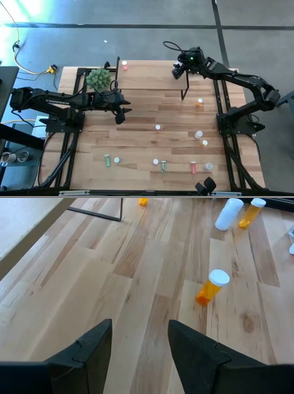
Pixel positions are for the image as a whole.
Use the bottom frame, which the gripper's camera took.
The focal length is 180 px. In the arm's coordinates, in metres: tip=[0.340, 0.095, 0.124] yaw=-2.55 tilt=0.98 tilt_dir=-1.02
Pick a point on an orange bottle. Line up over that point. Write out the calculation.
Orange bottle: at (212, 286)
Where the gripper would land: (129, 377)
Error right in the picture: about 0.118 m
Error up in the picture: about 0.113 m
Picture right, in the arm's axes = (cos(yaw), sin(yaw)) = (cos(-2.55), sin(-2.55)) = (-0.830, -0.558)
Picture up, in the arm's axes = (-sin(yaw), cos(yaw)) = (0.558, -0.830)
Move = error right * picture right + error up * picture up = 0.118 * (-0.830, -0.558) + 0.113 * (0.558, -0.830) = (-0.035, -0.160) m
Goal = tip + move = (0.340, 0.095) + (-0.035, -0.160) = (0.305, -0.065) m
Distance to move = sqrt((-0.035)^2 + (-0.160)^2) = 0.164 m
Lined up before the move (within 0.02 m)? 0.164 >= 0.02, so no
